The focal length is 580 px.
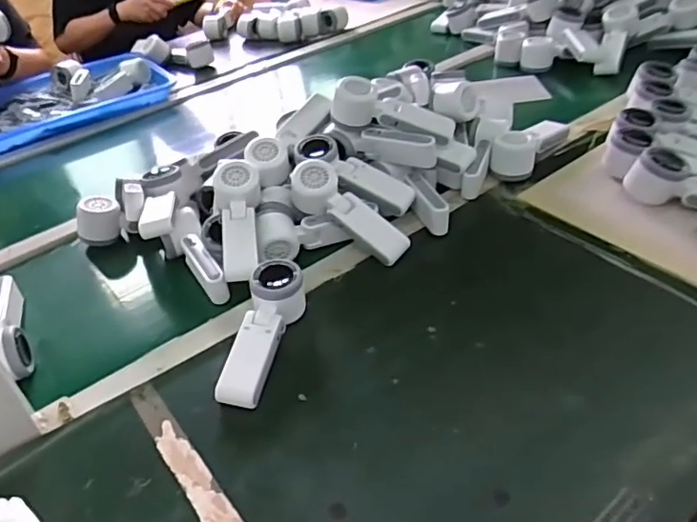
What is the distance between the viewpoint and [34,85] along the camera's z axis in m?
1.26

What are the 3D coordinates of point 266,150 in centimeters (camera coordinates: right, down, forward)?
(-11.0, -14.6, 75.8)

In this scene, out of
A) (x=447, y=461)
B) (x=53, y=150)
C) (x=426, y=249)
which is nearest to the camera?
(x=447, y=461)

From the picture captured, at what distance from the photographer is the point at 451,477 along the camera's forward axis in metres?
0.49

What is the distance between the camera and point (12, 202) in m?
1.07

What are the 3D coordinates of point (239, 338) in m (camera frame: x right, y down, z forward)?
(-0.111, 0.079, 0.583)

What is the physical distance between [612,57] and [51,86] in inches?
45.02

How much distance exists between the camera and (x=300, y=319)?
2.083 ft

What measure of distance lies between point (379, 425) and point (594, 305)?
0.861 feet

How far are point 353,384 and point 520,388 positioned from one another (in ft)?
0.51

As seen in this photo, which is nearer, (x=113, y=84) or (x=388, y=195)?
(x=388, y=195)

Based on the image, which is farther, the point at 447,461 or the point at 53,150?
the point at 53,150

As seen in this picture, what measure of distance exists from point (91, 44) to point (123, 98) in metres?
0.55

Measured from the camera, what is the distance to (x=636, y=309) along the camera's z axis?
59.7 centimetres

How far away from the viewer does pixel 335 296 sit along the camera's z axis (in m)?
0.67

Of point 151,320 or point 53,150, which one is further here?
point 53,150

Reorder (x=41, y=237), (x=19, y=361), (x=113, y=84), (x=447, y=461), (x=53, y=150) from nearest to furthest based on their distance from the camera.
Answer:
(x=447, y=461) → (x=19, y=361) → (x=41, y=237) → (x=53, y=150) → (x=113, y=84)

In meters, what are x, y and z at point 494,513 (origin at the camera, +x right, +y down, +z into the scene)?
(0.112, 0.196, 0.462)

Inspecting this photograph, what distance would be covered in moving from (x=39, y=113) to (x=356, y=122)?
74.8cm

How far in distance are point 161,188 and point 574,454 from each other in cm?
57.3

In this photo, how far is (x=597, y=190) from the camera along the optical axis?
2.672 ft

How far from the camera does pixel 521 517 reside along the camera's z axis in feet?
1.50

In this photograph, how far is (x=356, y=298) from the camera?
26.21 inches
